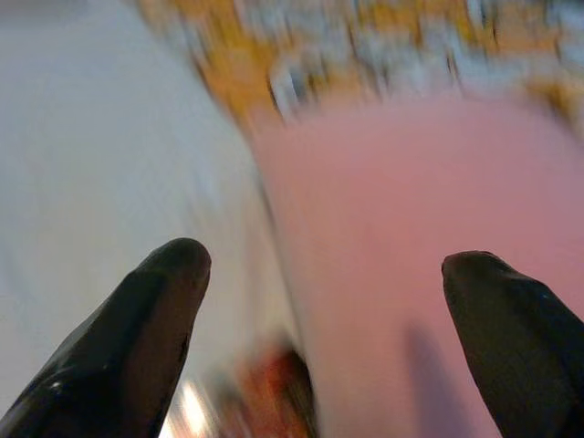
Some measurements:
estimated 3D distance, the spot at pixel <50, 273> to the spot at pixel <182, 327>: 0.308 metres
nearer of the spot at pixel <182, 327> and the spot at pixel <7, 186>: The spot at pixel <182, 327>
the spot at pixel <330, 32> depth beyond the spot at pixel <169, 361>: 0.542 metres
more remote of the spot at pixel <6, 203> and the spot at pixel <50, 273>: The spot at pixel <6, 203>
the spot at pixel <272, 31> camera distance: 0.625 metres
